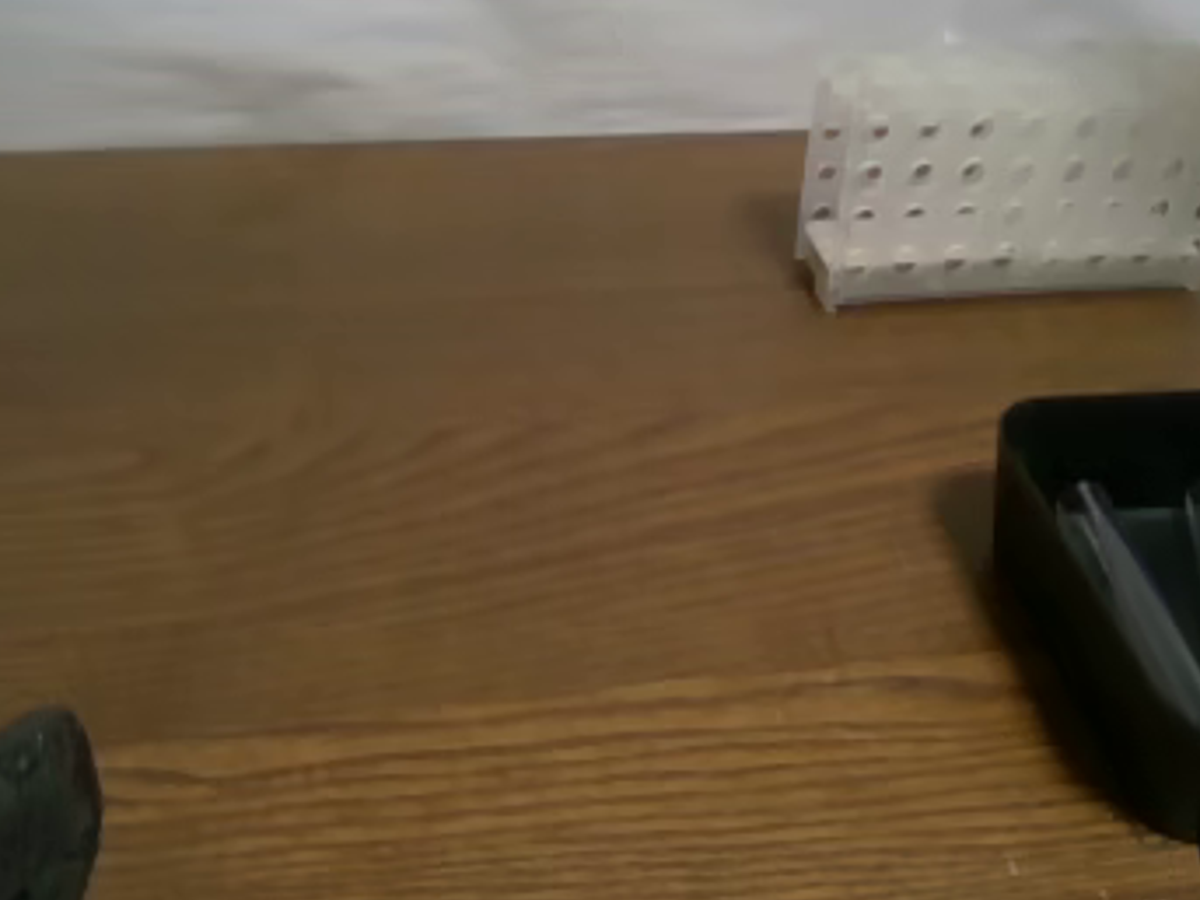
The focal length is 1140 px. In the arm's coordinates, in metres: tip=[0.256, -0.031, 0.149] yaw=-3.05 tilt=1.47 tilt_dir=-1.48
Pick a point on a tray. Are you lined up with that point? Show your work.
Tray: at (1089, 660)
Where the gripper would land if lowered straight down: below the picture
Error right in the picture ≈ 0.116 m
Error up in the picture ≈ 0.149 m
Picture right, in the arm's axes = (cos(yaw), sin(yaw)) = (cos(-3.05), sin(-3.05)) = (-0.996, -0.091)
Picture up, in the arm's axes = (-sin(yaw), cos(yaw)) = (0.091, -0.996)
Move = error right × picture right + error up × picture up = 0.116 × (-0.996, -0.091) + 0.149 × (0.091, -0.996) = (-0.102, -0.159) m
Target = tip + move = (0.256, -0.031) + (-0.102, -0.159) = (0.154, -0.190) m
Length of the move = √((-0.102)² + (-0.159)²) = 0.189 m
Lined up (within 0.02 m)? 0.189 ≥ 0.02, so no
